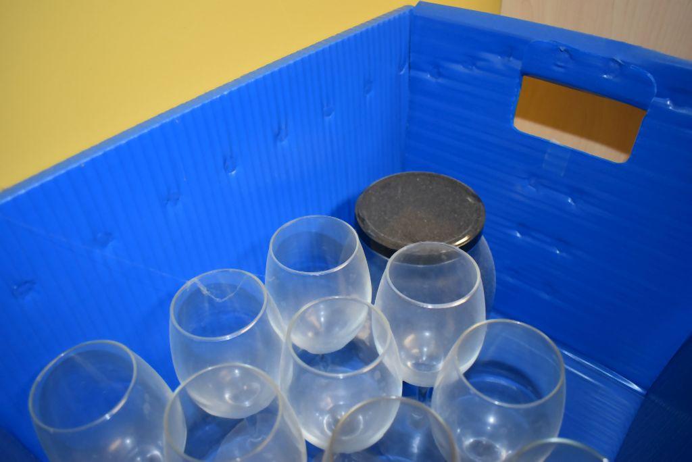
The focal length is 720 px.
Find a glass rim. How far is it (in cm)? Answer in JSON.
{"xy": [522, 326], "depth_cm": 41.6}
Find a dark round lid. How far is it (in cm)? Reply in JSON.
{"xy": [419, 211], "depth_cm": 50.4}
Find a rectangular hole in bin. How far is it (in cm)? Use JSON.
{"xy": [578, 119], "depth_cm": 58.2}
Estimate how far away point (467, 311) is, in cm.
41.8
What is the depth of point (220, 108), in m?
0.423
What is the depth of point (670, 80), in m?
0.432
